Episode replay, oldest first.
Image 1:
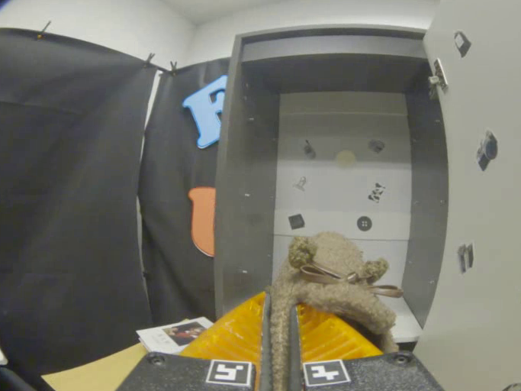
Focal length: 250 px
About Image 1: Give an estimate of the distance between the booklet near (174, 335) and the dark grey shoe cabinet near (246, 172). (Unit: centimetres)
59.0cm
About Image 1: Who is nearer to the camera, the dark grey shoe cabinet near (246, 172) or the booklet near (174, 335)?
The dark grey shoe cabinet
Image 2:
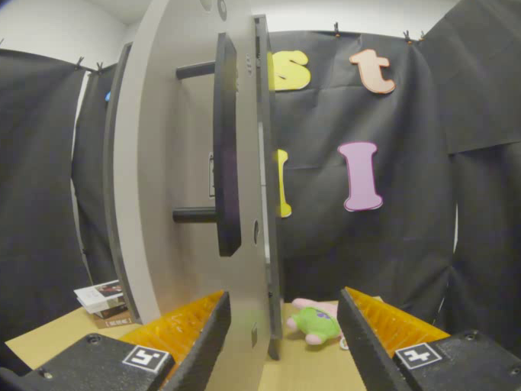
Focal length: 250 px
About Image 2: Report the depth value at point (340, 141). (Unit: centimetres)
93.1cm
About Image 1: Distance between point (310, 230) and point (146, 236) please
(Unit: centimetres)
72.5cm
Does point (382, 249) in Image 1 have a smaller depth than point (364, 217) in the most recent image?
Yes
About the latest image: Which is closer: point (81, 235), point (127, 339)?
Point (127, 339)
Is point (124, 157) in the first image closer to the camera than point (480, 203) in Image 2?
No
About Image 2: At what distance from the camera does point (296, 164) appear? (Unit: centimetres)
96.1cm
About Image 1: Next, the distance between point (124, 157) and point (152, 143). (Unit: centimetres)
14.8cm
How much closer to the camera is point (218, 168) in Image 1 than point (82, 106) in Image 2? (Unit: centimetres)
65.0cm
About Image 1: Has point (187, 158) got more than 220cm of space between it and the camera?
No
